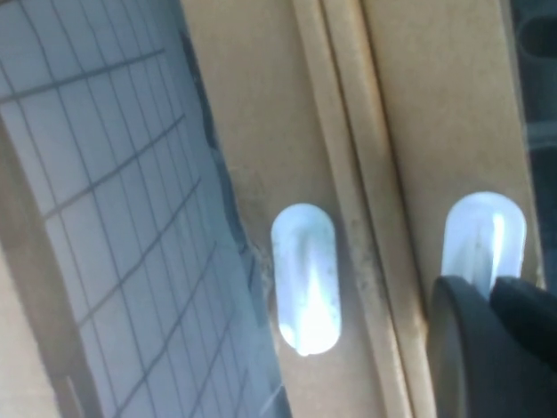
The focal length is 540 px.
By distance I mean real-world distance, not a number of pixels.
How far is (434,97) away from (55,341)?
13.5 cm

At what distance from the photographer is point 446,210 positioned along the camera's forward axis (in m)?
0.125

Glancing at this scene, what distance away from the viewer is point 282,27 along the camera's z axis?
12.3 cm

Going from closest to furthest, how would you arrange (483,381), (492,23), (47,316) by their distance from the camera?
(483,381), (492,23), (47,316)

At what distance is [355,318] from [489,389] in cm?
6.8

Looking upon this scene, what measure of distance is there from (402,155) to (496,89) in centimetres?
2.3

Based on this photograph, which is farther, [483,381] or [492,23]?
[492,23]

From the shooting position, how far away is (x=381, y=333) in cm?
13.8

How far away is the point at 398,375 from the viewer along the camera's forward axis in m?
0.140

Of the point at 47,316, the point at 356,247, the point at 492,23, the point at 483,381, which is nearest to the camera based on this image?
the point at 483,381

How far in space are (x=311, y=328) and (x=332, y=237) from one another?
2.4 cm

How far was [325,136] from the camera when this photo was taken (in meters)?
0.127

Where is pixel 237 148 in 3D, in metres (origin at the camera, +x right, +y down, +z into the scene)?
(-0.010, -0.015, 0.134)

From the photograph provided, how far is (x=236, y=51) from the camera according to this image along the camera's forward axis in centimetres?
12.7

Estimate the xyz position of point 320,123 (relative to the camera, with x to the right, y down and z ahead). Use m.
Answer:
(0.010, -0.020, 0.127)

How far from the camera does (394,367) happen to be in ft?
0.457

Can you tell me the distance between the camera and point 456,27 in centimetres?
11.3

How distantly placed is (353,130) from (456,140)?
2.3 cm

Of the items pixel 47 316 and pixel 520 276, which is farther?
pixel 47 316

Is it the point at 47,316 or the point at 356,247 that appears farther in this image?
the point at 47,316

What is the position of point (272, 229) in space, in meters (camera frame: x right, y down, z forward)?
(-0.001, 0.005, 0.137)

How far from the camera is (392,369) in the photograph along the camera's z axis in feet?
0.458

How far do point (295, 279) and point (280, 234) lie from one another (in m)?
0.012
